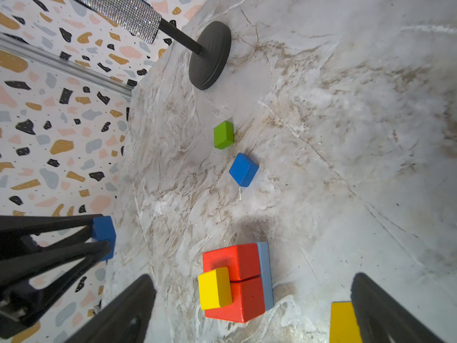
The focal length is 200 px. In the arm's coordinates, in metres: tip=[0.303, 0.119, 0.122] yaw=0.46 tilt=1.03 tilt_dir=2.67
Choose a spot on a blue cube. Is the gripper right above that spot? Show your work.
Blue cube: at (244, 168)
Where the gripper would land: (342, 261)
Gap right in the image ≈ -0.100 m
Gap up in the image ≈ 0.093 m
Image right, in the arm's axes = (cos(yaw), sin(yaw)) = (cos(0.46), sin(0.46)) = (0.896, 0.444)
Image up, in the arm's axes = (-sin(yaw), cos(yaw)) = (-0.444, 0.896)
Move = gap right × image right + gap up × image up = -0.100 × (0.896, 0.444) + 0.093 × (-0.444, 0.896) = (-0.131, 0.039) m
New position = tip + move = (0.303, 0.119) + (-0.131, 0.039) = (0.172, 0.158) m
Length of the move = √((-0.131)² + 0.039²) = 0.137 m
Lined up (within 0.02 m)? 0.137 ≥ 0.02, so no
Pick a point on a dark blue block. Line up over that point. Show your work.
Dark blue block: at (104, 229)
Where the gripper would land: (342, 261)
Gap right in the image ≈ -0.179 m
Gap up in the image ≈ 0.026 m
Image right, in the arm's axes = (cos(yaw), sin(yaw)) = (cos(0.46), sin(0.46)) = (0.896, 0.444)
Image up, in the arm's axes = (-sin(yaw), cos(yaw)) = (-0.444, 0.896)
Move = gap right × image right + gap up × image up = -0.179 × (0.896, 0.444) + 0.026 × (-0.444, 0.896) = (-0.172, -0.056) m
New position = tip + move = (0.303, 0.119) + (-0.172, -0.056) = (0.131, 0.063) m
Length of the move = √((-0.172)² + (-0.056)²) = 0.181 m
Already lined up (within 0.02 m)? 0.181 ≥ 0.02, so no
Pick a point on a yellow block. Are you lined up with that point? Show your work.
Yellow block: at (214, 280)
Where the gripper would land: (342, 261)
Gap right in the image ≈ -0.095 m
Gap up in the image ≈ -0.016 m
Image right, in the arm's axes = (cos(yaw), sin(yaw)) = (cos(0.46), sin(0.46)) = (0.896, 0.444)
Image up, in the arm's axes = (-sin(yaw), cos(yaw)) = (-0.444, 0.896)
Move = gap right × image right + gap up × image up = -0.095 × (0.896, 0.444) + (-0.016) × (-0.444, 0.896) = (-0.078, -0.057) m
New position = tip + move = (0.303, 0.119) + (-0.078, -0.057) = (0.225, 0.062) m
Length of the move = √((-0.078)² + (-0.057)²) = 0.097 m
Lined up (within 0.02 m)? 0.097 ≥ 0.02, so no
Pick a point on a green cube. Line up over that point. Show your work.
Green cube: at (224, 129)
Where the gripper would land: (342, 261)
Gap right in the image ≈ -0.138 m
Gap up in the image ≈ 0.156 m
Image right, in the arm's axes = (cos(yaw), sin(yaw)) = (cos(0.46), sin(0.46)) = (0.896, 0.444)
Image up, in the arm's axes = (-sin(yaw), cos(yaw)) = (-0.444, 0.896)
Move = gap right × image right + gap up × image up = -0.138 × (0.896, 0.444) + 0.156 × (-0.444, 0.896) = (-0.193, 0.079) m
New position = tip + move = (0.303, 0.119) + (-0.193, 0.079) = (0.110, 0.198) m
Length of the move = √((-0.193)² + 0.079²) = 0.209 m
Already lined up (within 0.02 m)? 0.209 ≥ 0.02, so no
